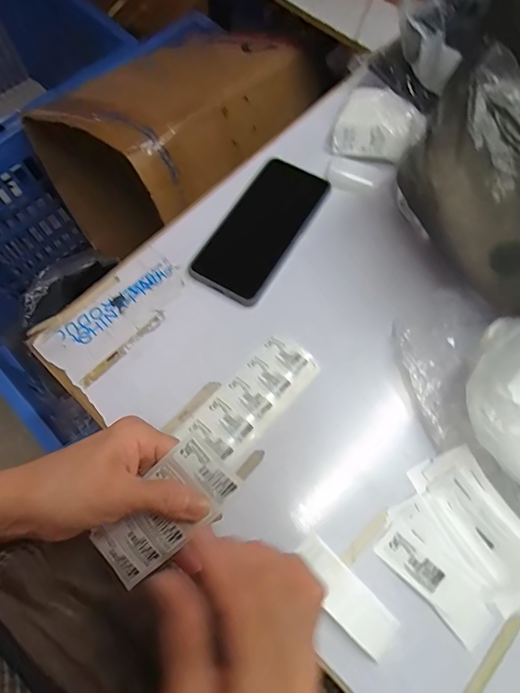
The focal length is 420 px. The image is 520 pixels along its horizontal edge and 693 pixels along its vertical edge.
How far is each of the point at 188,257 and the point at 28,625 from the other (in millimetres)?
338

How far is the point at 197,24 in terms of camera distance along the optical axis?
0.95m

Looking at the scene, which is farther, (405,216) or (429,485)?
(405,216)

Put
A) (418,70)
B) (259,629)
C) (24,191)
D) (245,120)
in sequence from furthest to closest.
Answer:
(24,191) > (245,120) > (418,70) > (259,629)

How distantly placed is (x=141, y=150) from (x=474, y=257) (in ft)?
1.63

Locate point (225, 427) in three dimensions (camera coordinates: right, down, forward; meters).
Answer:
(-0.030, 0.069, 0.362)

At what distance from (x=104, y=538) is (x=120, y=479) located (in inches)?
3.14

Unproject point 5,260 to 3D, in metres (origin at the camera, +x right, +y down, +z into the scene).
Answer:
(-0.658, -0.221, 1.090)

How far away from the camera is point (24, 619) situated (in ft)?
1.07

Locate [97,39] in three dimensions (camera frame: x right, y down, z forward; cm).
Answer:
(-51.2, -96.6, 132.9)

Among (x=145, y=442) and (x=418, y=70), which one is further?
(x=418, y=70)

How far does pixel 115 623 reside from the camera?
1.121 ft

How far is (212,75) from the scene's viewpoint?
2.399ft

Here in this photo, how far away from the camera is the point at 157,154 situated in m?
0.64

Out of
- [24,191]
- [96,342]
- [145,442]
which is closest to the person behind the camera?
[145,442]

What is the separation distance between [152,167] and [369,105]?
340 millimetres

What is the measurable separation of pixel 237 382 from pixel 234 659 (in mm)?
220

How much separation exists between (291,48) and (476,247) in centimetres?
61.8

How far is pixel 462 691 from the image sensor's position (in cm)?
30.1

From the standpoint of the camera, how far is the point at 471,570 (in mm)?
316

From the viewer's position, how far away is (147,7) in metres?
1.06

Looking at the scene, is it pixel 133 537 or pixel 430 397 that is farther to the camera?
pixel 430 397

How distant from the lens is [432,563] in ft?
1.04
